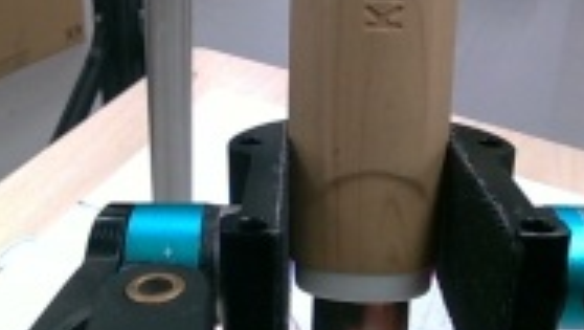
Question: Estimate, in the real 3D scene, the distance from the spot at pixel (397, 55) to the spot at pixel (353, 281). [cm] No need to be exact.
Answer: Approximately 3 cm.

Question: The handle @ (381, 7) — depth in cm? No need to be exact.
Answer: Around 9 cm.

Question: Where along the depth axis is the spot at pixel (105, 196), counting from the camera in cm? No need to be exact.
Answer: I'd say 50 cm.

